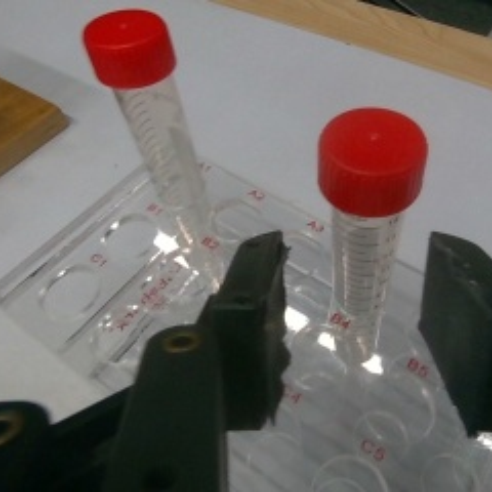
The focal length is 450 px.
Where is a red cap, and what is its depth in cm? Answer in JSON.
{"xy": [126, 35], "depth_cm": 10.6}
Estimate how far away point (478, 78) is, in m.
0.33
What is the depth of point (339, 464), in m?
0.10
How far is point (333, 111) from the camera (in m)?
0.28
